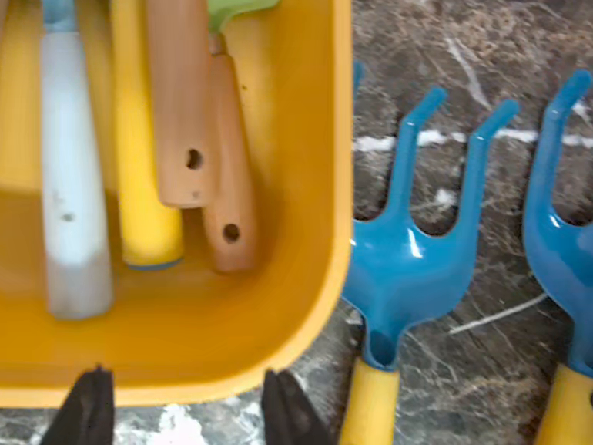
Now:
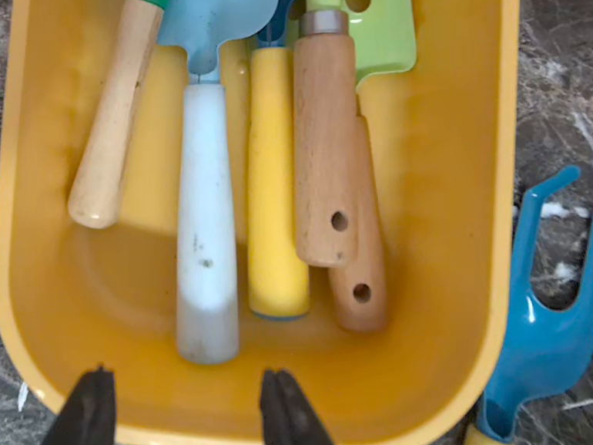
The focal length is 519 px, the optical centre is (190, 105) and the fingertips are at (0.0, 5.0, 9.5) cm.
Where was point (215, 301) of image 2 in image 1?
[80, 256]
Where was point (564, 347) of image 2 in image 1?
[444, 271]
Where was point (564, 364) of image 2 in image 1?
[446, 287]
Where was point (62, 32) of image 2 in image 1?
out of view
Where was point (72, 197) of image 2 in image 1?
out of view
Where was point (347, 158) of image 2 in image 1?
[201, 94]
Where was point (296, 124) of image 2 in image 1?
[150, 65]
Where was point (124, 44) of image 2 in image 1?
out of view
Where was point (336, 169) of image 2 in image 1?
[189, 106]
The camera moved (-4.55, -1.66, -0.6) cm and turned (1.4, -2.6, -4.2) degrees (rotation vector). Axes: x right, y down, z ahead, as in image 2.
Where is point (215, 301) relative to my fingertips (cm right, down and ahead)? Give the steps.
Same point in image 1: (80, 256)
Lens distortion: small
Corrected for the turn = (80, 256) rotated by (-1.4, 2.6, 4.2) degrees = (93, 261)
Shift in x = 93 - 215 = -122 px
Pixels from centre = 93 - 190 = -97 px
Depth = (focal length * move right - pixels from centre * move ahead) / shift = (519 * (-4.55) - (-97) * (-0.6)) / (-122) = (-2361.45 - 58.2) / (-122) = -2419.65 / (-122) = 19.8 cm
Right of the camera ~ 1.0 cm
Down from the camera ~ 7.0 cm
Offset = (right, down, depth) - fingertips = (1.0, 7.0, 19.8) - (0.0, 5.0, 9.5) = (1.0, 2.0, 10.3) cm
Between the fingers? no
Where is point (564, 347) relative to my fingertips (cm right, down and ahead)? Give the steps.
Same point in image 1: (444, 271)
Lens distortion: small
Corrected for the turn = (444, 271) rotated by (-1.4, 2.6, 4.2) degrees = (462, 309)
Shift in x = 462 - 564 = -102 px
Pixels from centre = 462 - 190 = 272 px
Depth = (focal length * move right - pixels from centre * move ahead) / shift = (519 * (-4.55) - 272 * (-0.6)) / (-102) = (-2361.45 - (-163.2)) / (-102) = -2198.25 / (-102) = 21.6 cm
Right of the camera ~ 15.6 cm
Down from the camera ~ 9.5 cm
Offset = (right, down, depth) - fingertips = (15.6, 9.5, 21.6) - (0.0, 5.0, 9.5) = (15.6, 4.5, 12.1) cm
Between the fingers? no
